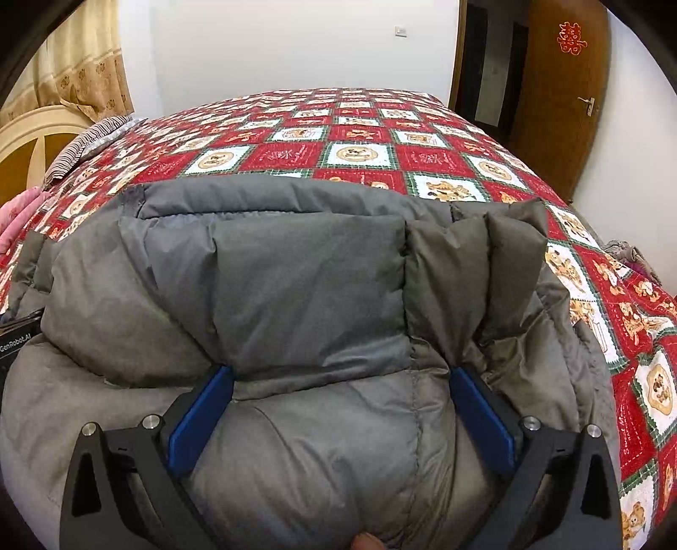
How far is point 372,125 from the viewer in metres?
0.404

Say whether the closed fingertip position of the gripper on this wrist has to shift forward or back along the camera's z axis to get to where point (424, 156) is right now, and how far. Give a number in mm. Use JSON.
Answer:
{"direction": "forward", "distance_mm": 169}

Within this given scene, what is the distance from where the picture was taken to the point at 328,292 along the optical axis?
10.9 cm

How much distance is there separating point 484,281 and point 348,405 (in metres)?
0.081

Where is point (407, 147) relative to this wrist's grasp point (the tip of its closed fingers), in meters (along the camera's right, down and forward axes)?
(0.092, -0.239, 0.189)

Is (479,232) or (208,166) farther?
(208,166)

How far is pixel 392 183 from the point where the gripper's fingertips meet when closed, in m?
0.191

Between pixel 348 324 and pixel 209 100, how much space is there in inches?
93.66

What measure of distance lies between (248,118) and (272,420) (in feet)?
2.057

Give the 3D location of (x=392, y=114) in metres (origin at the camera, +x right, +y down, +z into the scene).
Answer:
(0.114, -0.392, 0.472)

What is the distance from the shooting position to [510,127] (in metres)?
2.516

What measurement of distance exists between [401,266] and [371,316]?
26 mm

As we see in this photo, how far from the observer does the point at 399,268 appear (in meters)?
0.116

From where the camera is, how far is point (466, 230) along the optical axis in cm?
10.8

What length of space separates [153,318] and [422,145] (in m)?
0.384

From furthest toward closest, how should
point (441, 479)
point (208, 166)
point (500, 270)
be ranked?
point (208, 166)
point (500, 270)
point (441, 479)

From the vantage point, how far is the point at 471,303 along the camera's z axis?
10.8cm

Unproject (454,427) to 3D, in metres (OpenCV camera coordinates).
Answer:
(0.047, 0.056, 0.089)

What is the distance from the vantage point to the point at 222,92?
58.06 inches

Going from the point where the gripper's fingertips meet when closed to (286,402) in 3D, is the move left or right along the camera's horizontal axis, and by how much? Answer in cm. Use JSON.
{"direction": "left", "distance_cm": 2.4}

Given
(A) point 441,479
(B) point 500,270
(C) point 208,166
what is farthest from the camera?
(C) point 208,166

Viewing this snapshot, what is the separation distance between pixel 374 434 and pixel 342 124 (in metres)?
0.466

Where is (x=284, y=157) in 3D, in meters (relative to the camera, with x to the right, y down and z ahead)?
(-0.072, -0.169, 0.294)

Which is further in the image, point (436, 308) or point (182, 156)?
point (182, 156)

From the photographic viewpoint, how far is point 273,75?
142.1cm

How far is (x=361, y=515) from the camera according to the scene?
7.2cm

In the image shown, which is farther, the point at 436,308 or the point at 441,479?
the point at 436,308
